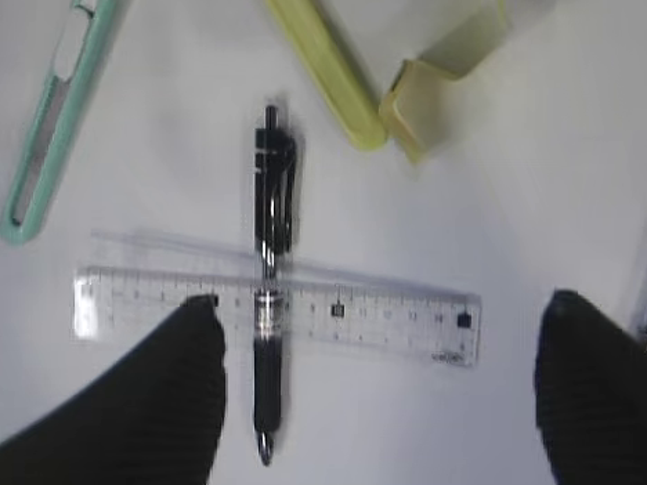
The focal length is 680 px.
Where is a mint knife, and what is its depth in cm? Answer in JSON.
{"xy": [58, 129], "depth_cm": 28.6}
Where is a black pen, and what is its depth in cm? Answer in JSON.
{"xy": [270, 281], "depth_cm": 27.2}
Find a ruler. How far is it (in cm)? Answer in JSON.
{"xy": [314, 314], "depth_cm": 27.2}
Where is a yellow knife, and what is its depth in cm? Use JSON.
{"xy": [299, 10], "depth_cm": 25.4}
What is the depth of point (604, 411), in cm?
8.9
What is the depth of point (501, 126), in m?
0.254
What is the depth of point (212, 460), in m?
0.112
